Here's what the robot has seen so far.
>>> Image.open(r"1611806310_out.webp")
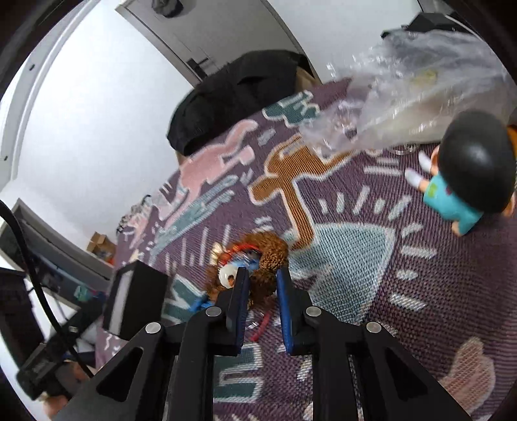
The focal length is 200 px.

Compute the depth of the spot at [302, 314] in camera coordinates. About 3.0in.
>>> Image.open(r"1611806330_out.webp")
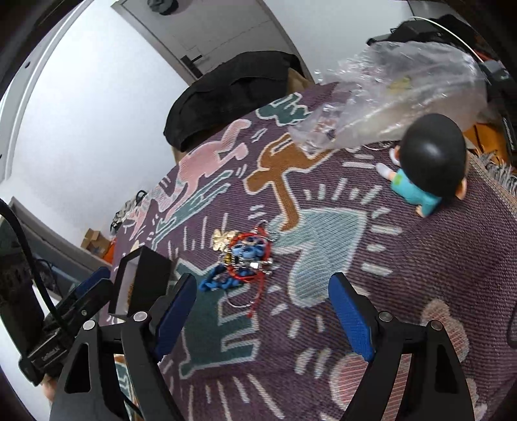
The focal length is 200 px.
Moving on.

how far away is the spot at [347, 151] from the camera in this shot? About 9.1in.
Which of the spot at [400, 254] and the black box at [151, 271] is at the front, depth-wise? The spot at [400, 254].
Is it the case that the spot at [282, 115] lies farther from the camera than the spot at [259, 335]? Yes.
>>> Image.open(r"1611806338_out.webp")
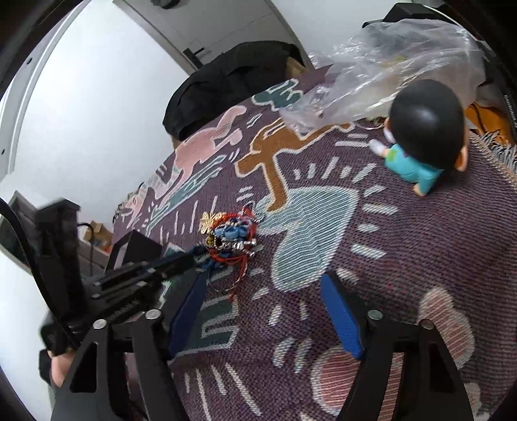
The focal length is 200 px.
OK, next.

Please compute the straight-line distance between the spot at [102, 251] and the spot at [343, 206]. About 118.2in.
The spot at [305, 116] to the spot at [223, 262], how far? About 7.4in.
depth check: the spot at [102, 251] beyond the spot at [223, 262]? Yes.
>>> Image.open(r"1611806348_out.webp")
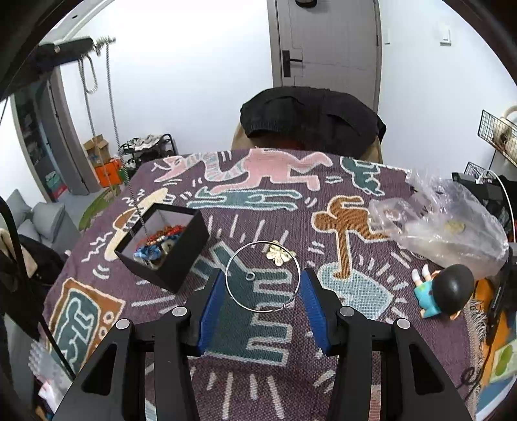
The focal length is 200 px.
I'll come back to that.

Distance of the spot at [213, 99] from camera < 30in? No.
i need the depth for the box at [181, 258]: About 10.0in.
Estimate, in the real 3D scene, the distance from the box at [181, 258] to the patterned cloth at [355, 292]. About 9.4in.
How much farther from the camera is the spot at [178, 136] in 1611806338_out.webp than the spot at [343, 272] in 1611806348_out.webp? 11.9in.
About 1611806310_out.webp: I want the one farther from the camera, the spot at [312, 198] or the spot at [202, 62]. The spot at [202, 62].
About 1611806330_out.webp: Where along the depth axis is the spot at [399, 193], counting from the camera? About 6.2in.
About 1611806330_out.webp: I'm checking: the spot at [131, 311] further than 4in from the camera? Yes.
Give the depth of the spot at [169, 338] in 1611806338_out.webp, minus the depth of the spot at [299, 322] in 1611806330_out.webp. -3.6in.
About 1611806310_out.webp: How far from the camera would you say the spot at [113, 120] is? About 46.4in.
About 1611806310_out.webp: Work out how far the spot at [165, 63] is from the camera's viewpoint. About 39.7in.
